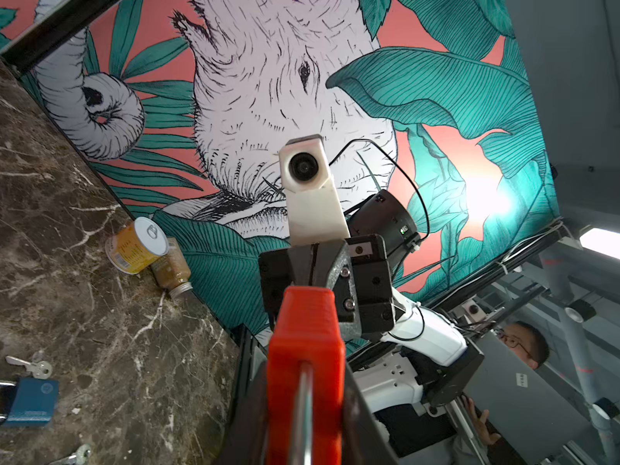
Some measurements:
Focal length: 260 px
Give me the range from the camera to the steel shackle located at [300, 406]. Answer in inches. Number only.
2.5

I need to know: is the surface at [165, 405] nearer the camera than the surface at [548, 194] is? Return a boolean.
true

What is the true 3D distance from the steel shackle located at [300, 406] to the surface at [350, 121]? Answer in inches. Number only.
25.1

The surface at [279, 29] — depth? Answer in inches. Number only.
21.8

Work out how far the surface at [350, 121] is from the camera's viewpoint. Answer in inches. Number only.
24.5

Can you tell if the surface at [27, 216] is more than 7 inches away from the camera? Return a boolean.
true

